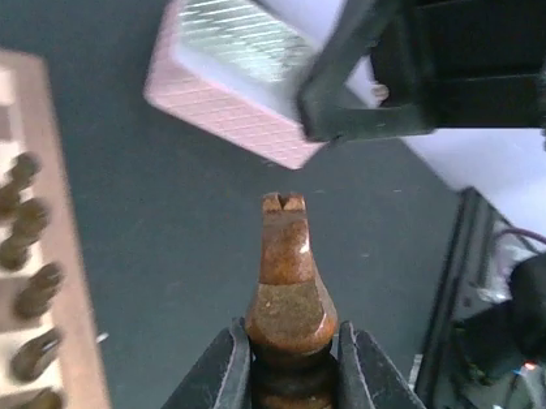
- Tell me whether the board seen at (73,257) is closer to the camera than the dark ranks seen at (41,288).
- No.
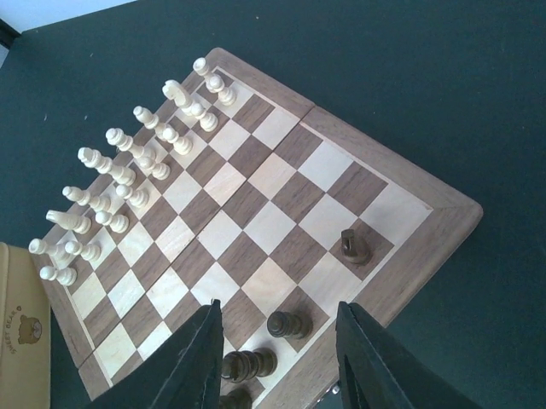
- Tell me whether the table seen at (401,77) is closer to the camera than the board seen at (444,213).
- No.
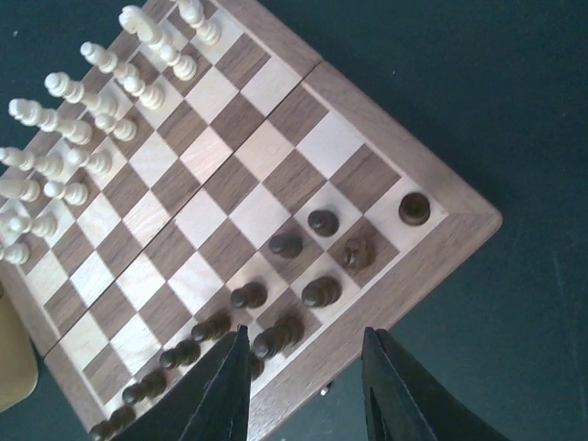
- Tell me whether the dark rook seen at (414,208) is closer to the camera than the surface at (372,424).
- No.
